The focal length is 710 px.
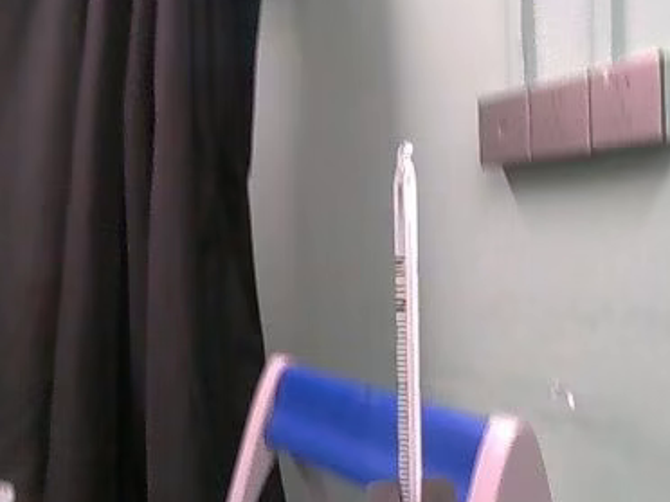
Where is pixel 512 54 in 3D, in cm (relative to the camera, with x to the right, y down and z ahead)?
(22.8, -25.2, 89.8)

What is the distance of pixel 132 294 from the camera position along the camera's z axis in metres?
1.093

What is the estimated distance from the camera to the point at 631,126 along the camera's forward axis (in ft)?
2.351

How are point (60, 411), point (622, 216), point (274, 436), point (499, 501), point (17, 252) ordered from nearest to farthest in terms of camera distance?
point (499, 501) → point (274, 436) → point (622, 216) → point (60, 411) → point (17, 252)

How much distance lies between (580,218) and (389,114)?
0.408 metres

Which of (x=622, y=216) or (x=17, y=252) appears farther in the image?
(x=17, y=252)

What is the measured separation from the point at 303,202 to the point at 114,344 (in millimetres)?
433

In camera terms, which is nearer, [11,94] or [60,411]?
[60,411]

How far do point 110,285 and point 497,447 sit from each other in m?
0.838

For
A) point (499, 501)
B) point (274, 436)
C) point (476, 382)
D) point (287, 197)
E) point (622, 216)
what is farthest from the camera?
point (287, 197)

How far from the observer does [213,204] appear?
112.9 centimetres

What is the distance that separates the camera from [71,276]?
1.108 m

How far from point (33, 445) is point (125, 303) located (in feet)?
0.962

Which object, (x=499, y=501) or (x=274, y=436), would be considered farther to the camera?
(x=274, y=436)

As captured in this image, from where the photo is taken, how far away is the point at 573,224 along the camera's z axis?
821mm

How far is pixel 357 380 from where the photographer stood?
119.7 cm

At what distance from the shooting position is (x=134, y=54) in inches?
42.93

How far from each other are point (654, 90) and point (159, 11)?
28.38 inches

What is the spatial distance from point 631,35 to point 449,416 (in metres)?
0.519

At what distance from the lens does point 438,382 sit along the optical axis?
102.8 cm

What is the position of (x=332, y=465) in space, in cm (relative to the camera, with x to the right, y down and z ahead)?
(-0.2, 16.4, 54.3)

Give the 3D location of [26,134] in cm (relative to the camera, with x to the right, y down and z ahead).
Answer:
(-52.3, -19.9, 122.1)

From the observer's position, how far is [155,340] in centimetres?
102.3
